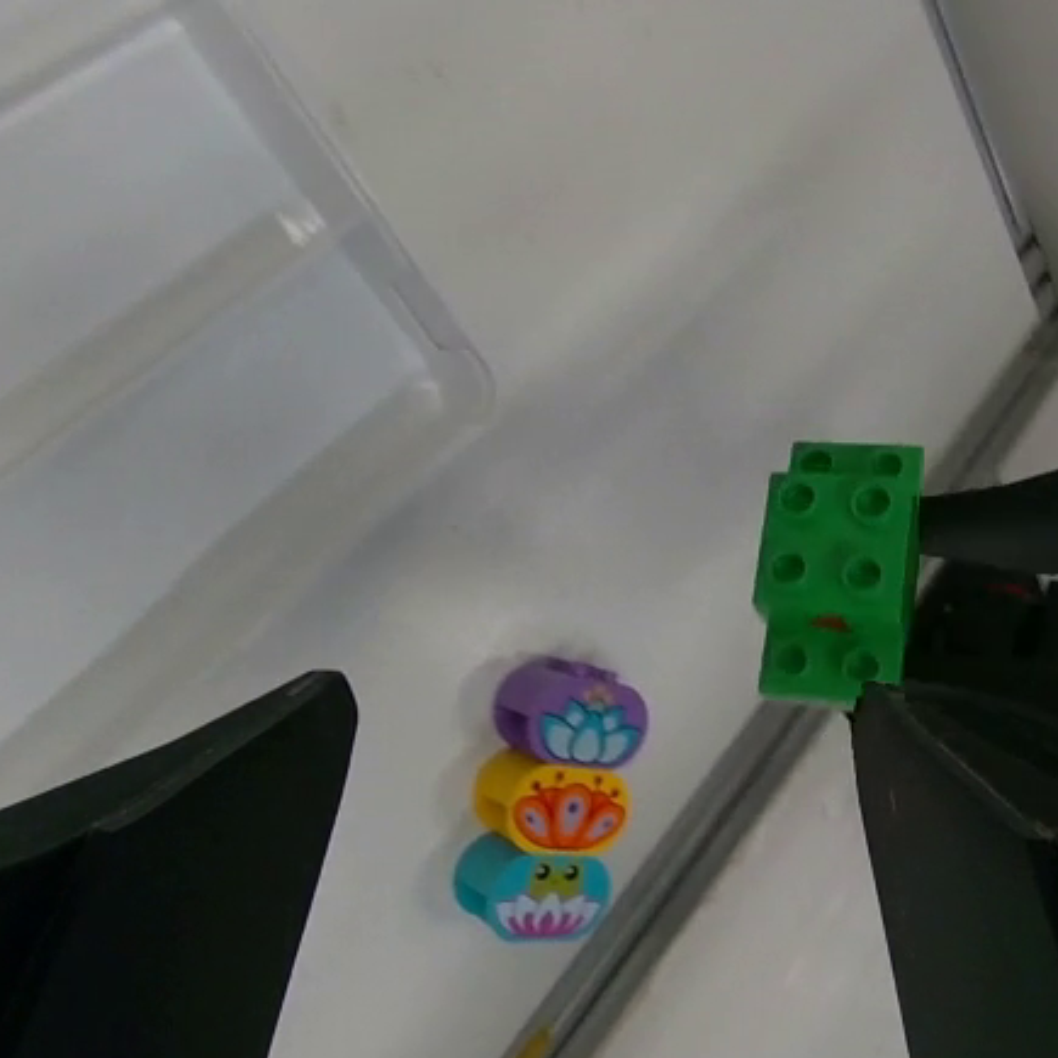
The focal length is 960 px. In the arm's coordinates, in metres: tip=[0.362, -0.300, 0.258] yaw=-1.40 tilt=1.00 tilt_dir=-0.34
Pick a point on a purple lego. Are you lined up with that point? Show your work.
Purple lego: pixel (565, 711)
Where the gripper would land if lowered vertically: (213, 603)
Gap right in the image ≈ 0.135 m
Gap up in the image ≈ -0.050 m
Image right, in the arm's axes = (cos(yaw), sin(yaw)) = (cos(-1.40), sin(-1.40)) = (0.170, -0.985)
Image up, in the arm's axes = (-sin(yaw), cos(yaw)) = (0.985, 0.170)
Move = gap right * image right + gap up * image up = 0.135 * (0.170, -0.985) + (-0.050) * (0.985, 0.170) = (-0.026, -0.141) m
New position = tip + move = (0.362, -0.300) + (-0.026, -0.141) = (0.336, -0.441) m
Length of the move = sqrt((-0.026)^2 + (-0.141)^2) = 0.143 m
Lined up (within 0.02 m)? 0.143 >= 0.02, so no
